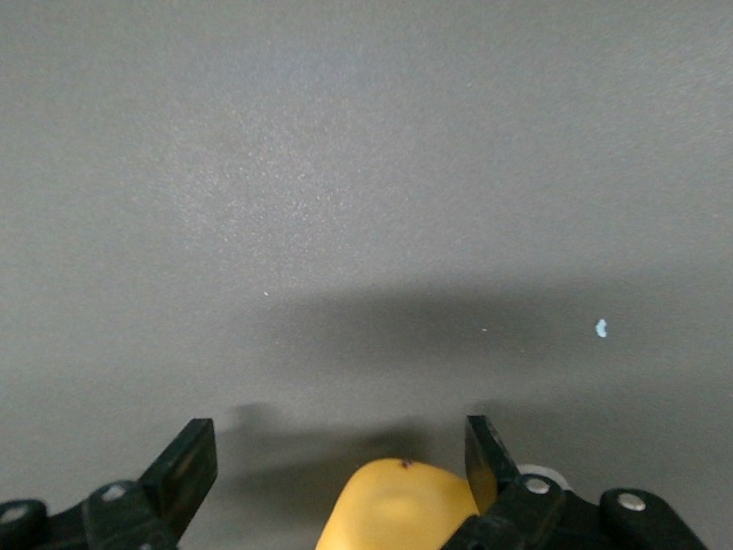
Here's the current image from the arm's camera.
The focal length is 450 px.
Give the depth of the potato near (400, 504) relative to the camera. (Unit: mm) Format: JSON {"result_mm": 132}
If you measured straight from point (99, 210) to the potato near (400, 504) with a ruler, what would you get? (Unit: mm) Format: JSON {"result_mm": 151}
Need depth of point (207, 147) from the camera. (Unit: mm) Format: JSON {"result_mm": 165}
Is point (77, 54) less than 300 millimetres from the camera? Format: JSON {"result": true}
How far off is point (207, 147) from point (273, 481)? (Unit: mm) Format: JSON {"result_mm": 131}
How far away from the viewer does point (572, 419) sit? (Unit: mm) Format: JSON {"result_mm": 170}
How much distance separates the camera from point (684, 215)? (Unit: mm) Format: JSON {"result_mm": 164}
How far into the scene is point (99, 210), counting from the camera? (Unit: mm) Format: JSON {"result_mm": 168}
